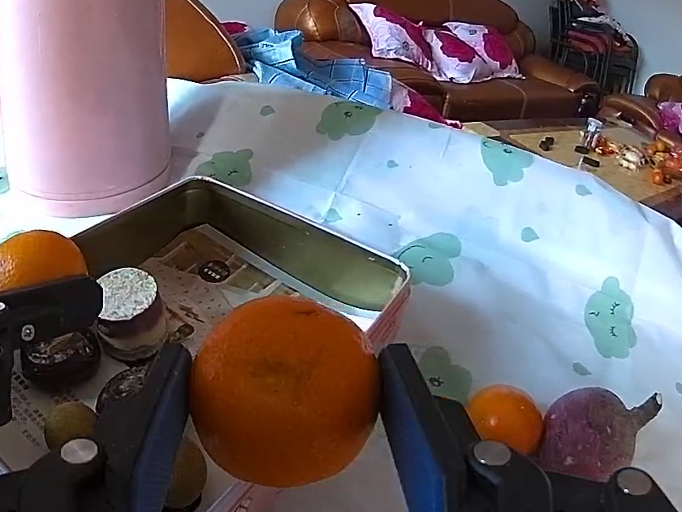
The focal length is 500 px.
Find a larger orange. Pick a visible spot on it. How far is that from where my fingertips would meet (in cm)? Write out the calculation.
Where the fingertips would meet: at (285, 364), depth ≈ 12.9 cm
Larger orange: at (286, 372), depth ≈ 10.3 cm
Forward = object depth − fingertip depth = 10.3 − 12.9 = -2.6 cm
Right of the fingertips ≈ 0.0 cm
Down from the fingertips ≈ -0.6 cm
Total distance = √(forward² + right² + down²) = √((-2.6)² + 0.0² + (-0.6)²) = 2.7 cm
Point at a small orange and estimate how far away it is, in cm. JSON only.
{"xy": [29, 258], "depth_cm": 15.6}
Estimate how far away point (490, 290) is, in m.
0.310
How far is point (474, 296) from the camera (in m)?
0.305
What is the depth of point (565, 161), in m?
1.444
